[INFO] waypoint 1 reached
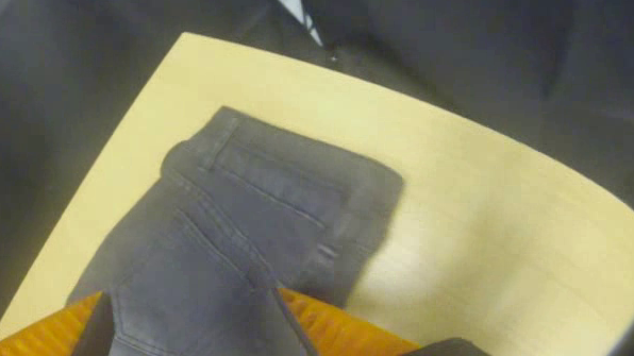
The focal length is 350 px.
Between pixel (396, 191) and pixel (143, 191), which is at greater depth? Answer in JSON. {"value": "pixel (143, 191)"}
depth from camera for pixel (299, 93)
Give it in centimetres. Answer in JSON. {"value_cm": 28}
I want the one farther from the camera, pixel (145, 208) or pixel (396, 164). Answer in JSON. {"value": "pixel (145, 208)"}
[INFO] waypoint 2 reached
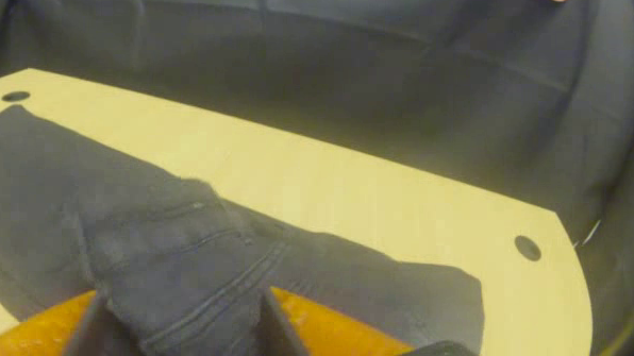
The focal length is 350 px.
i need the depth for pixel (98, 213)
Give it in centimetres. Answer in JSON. {"value_cm": 22}
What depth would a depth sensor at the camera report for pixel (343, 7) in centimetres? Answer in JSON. {"value_cm": 51}
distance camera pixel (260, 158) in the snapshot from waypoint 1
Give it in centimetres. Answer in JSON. {"value_cm": 26}
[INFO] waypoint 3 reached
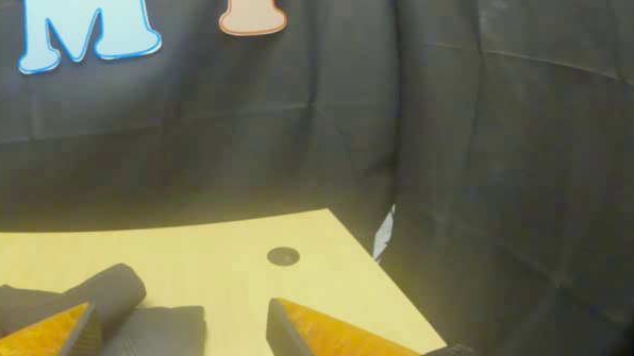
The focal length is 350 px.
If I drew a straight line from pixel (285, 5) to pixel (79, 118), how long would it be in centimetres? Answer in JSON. {"value_cm": 54}
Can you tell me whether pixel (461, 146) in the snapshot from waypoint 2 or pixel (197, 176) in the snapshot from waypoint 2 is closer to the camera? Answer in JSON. {"value": "pixel (197, 176) in the snapshot from waypoint 2"}
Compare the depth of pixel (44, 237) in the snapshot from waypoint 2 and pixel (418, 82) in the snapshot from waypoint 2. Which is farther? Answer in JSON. {"value": "pixel (418, 82) in the snapshot from waypoint 2"}
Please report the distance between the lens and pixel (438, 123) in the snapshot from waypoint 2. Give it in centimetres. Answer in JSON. {"value_cm": 59}
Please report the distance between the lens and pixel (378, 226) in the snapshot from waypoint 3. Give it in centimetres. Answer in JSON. {"value_cm": 96}
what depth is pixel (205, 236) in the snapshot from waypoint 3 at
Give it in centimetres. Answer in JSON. {"value_cm": 57}
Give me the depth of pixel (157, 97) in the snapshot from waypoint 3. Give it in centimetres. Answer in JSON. {"value_cm": 61}
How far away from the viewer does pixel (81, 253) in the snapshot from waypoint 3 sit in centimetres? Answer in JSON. {"value_cm": 45}
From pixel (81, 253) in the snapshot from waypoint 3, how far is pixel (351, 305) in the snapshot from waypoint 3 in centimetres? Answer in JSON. {"value_cm": 45}
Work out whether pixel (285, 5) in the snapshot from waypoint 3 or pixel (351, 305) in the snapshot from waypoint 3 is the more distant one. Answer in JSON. {"value": "pixel (285, 5) in the snapshot from waypoint 3"}
